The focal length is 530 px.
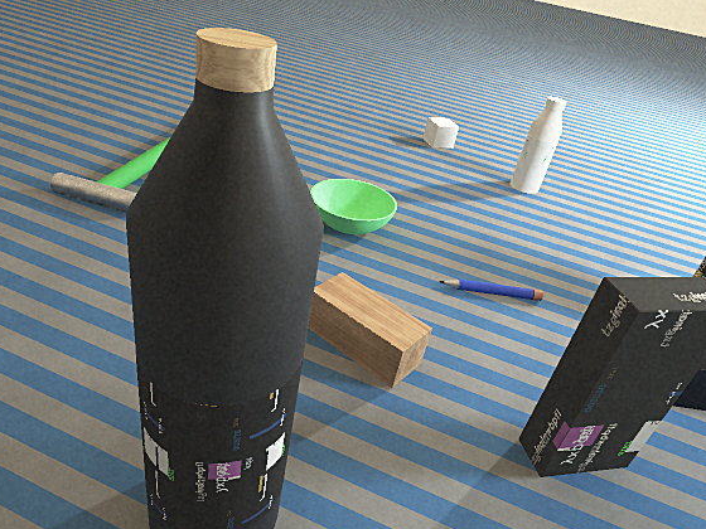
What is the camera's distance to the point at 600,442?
0.426 m

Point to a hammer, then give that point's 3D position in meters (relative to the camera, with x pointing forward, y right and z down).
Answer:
(109, 184), at (0.667, -0.310, -0.102)

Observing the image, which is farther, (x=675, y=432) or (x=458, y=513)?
(x=675, y=432)

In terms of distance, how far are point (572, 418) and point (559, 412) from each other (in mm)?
16

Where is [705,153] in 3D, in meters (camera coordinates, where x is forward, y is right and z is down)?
(1.339, 0.884, -0.281)

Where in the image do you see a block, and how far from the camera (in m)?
(440, 132), 1.023 m

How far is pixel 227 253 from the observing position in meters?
0.207

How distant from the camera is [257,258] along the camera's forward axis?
211 millimetres

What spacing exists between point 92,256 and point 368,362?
326 mm

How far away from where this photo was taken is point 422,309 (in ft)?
1.967

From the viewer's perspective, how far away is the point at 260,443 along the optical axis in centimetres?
28.0

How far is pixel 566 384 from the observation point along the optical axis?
0.406 m

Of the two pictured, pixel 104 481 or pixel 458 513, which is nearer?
pixel 104 481

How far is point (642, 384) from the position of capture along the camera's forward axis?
39.0 cm

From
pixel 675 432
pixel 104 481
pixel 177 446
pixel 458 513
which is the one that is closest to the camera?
pixel 177 446

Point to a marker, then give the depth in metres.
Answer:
(496, 289), 0.640 metres

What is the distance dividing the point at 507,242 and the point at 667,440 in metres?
0.340

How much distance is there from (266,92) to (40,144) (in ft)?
2.369

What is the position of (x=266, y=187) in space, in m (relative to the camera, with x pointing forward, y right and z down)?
(0.210, -0.034, -0.031)

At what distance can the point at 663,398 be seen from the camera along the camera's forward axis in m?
0.408
